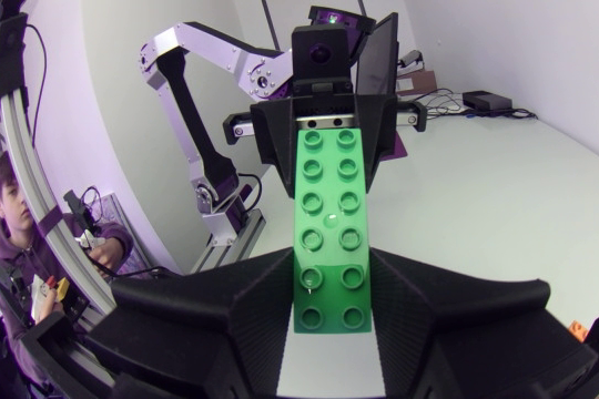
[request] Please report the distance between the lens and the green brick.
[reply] 10.8 cm
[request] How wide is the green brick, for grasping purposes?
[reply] 3.2 cm
